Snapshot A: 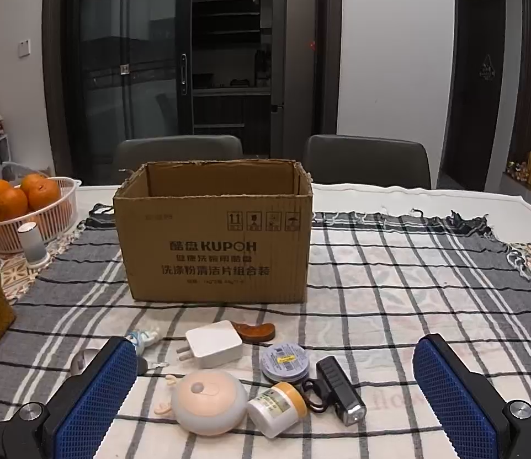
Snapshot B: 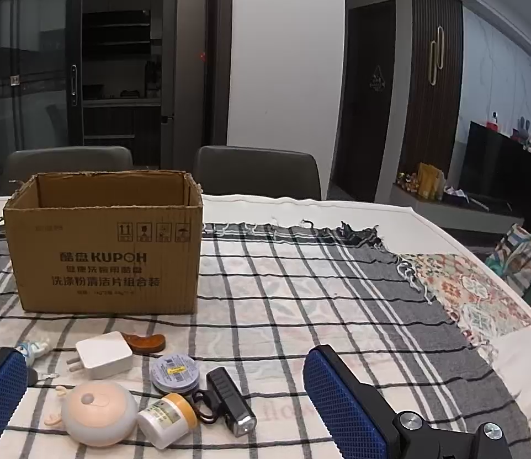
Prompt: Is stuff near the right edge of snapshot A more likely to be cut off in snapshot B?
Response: no

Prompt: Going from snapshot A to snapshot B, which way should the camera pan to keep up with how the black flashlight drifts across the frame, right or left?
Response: left

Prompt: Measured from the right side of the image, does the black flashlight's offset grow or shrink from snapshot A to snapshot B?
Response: grow

